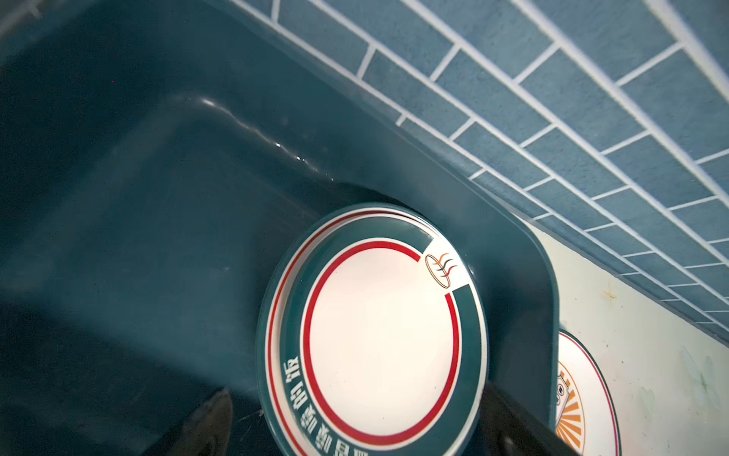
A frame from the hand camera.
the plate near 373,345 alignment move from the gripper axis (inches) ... right 0.6, then down 2.3
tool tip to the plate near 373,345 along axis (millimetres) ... 80
